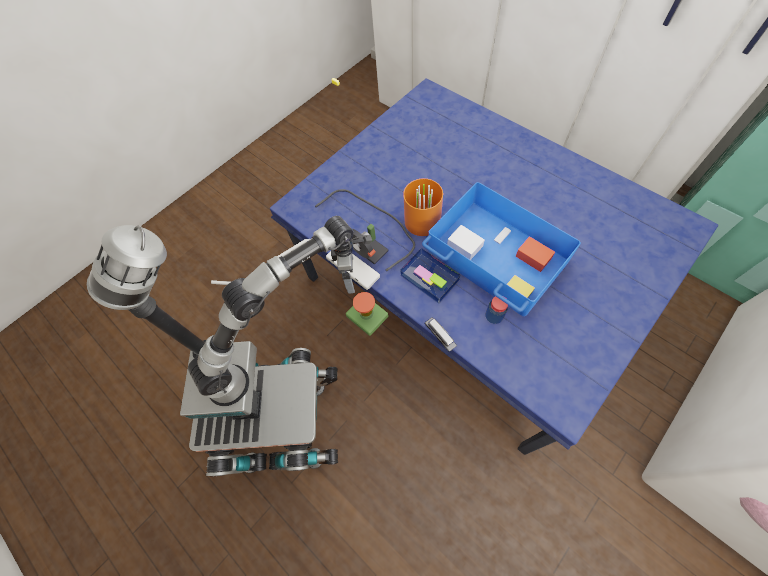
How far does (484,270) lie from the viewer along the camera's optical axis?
1.665 metres

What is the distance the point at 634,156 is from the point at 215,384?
2.379m

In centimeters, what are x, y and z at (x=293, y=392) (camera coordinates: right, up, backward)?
(-40.9, -47.3, -187.2)

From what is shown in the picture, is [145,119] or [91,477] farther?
[145,119]

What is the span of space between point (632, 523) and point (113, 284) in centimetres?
239.1

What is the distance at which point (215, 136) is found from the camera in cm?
306.2

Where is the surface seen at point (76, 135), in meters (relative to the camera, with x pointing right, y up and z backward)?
(-1.759, 0.873, -2.368)

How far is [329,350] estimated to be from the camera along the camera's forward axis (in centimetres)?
248.8

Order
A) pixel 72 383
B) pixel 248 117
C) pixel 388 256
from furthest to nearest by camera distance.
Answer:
pixel 248 117, pixel 72 383, pixel 388 256

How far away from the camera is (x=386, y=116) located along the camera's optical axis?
7.633 feet

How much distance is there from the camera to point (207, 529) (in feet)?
6.852

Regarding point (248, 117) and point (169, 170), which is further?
point (248, 117)

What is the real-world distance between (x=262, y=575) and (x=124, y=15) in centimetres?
295.6

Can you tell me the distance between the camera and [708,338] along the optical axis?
2.380 metres

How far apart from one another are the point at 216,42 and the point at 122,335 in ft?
6.462

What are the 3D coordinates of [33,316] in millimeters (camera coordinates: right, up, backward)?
(-2307, -188, -2724)

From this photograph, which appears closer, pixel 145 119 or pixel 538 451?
pixel 538 451

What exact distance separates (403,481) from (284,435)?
2.393 ft

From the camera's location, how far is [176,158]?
292.5 cm

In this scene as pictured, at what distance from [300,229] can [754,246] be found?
2.357 meters

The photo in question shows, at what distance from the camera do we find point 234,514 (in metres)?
2.112

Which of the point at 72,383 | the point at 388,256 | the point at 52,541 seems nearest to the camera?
the point at 388,256

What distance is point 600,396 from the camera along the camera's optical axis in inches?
61.27
